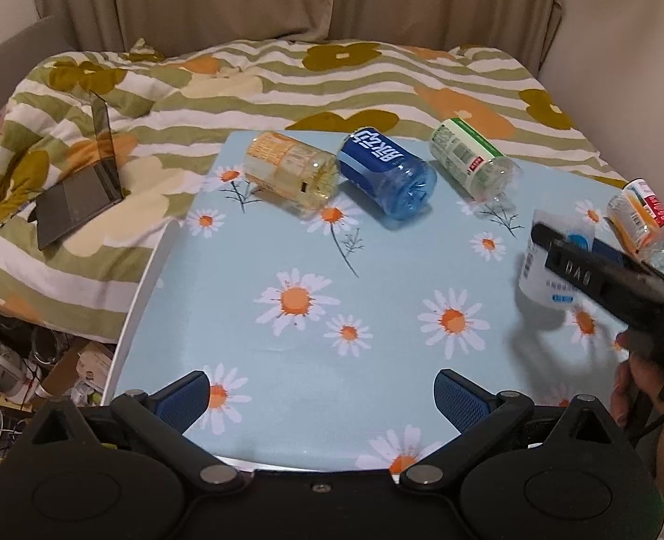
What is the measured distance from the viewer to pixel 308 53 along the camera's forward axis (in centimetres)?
106.7

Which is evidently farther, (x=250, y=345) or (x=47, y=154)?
(x=47, y=154)

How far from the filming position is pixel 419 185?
0.314m

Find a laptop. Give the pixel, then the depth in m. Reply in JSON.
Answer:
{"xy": [81, 190], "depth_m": 0.640}

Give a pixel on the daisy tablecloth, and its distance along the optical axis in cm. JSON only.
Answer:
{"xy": [310, 260], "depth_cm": 31.0}

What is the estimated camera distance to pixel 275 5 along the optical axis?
3.477 ft

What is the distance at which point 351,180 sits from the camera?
1.118ft

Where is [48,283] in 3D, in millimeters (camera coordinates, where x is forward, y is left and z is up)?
(546, 585, -16)

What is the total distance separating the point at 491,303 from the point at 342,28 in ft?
4.609

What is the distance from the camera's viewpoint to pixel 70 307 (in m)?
0.572

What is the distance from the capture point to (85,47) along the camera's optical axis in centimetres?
104.8

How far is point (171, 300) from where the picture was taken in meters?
0.264

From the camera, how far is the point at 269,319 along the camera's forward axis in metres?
0.274

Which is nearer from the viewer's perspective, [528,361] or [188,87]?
[528,361]

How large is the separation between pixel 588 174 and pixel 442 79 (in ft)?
1.860

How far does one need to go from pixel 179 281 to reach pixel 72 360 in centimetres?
71.6

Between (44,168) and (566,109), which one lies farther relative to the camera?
(566,109)

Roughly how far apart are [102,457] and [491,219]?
0.384 meters

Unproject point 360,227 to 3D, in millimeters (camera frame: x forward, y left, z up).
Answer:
(334, -27, 41)
